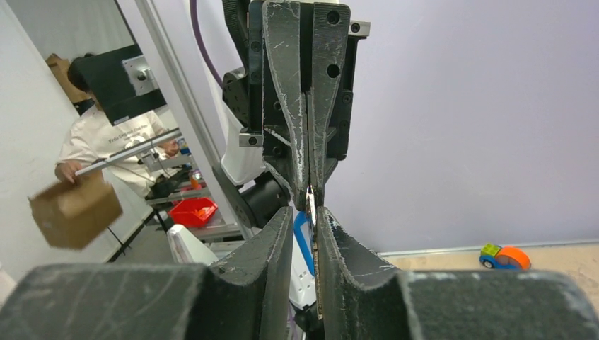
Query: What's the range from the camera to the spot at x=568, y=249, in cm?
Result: 71.1 cm
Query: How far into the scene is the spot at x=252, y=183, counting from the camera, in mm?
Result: 549 mm
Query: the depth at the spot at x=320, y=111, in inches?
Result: 6.6 in
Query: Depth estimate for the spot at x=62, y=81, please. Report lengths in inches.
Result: 97.4 in
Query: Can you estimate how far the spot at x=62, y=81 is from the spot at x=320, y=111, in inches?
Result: 120.7 in
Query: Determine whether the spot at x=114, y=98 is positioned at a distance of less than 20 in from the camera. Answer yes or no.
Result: no
